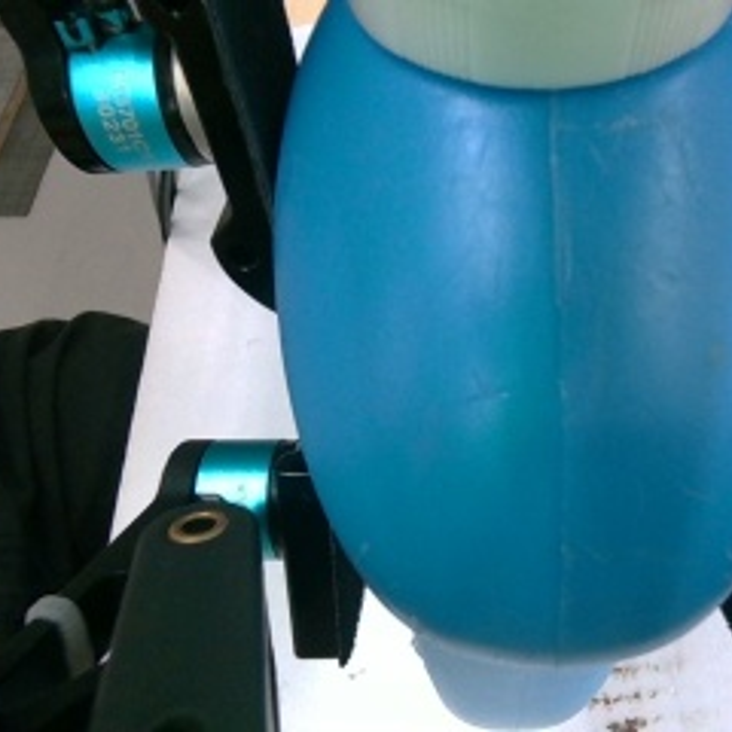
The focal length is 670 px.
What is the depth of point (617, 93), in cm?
4.6
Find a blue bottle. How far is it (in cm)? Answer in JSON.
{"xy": [541, 239], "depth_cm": 4.8}
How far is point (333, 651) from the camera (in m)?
0.085
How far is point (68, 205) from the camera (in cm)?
137.3
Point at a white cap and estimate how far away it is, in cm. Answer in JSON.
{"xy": [523, 44], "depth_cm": 4.4}
